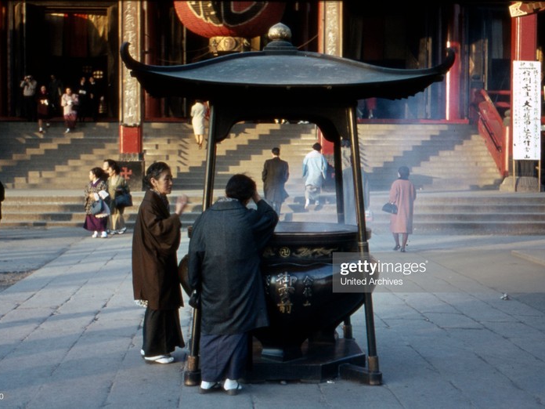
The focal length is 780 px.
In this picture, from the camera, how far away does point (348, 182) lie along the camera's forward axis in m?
10.9

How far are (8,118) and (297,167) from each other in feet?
30.6

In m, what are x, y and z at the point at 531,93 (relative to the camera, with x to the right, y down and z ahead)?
(6.12, -2.62, 18.58)

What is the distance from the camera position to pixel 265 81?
5.55m

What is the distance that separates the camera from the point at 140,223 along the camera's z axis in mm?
5876

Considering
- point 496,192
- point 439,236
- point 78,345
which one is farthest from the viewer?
point 496,192

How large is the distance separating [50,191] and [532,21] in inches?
489

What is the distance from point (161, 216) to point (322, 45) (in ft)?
49.1

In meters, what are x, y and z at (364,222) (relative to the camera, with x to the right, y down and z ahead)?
(0.67, 0.13, 5.74)

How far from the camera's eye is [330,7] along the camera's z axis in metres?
20.2

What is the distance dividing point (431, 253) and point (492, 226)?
12.9 ft

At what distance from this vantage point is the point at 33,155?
2125cm

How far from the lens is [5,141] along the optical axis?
2181 cm

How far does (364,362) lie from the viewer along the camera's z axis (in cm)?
586

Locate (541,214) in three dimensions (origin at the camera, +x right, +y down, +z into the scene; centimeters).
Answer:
(566, 21, 1653)

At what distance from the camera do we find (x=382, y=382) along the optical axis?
5.51m

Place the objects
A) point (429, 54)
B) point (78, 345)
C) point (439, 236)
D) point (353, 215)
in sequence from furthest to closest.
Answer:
point (429, 54) → point (439, 236) → point (353, 215) → point (78, 345)

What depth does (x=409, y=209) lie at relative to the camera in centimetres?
1240

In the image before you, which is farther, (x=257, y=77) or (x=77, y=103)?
(x=77, y=103)

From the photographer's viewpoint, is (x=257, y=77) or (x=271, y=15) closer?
(x=257, y=77)

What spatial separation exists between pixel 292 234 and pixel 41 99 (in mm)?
19366

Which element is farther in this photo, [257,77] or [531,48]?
[531,48]

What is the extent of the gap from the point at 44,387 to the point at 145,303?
94 cm
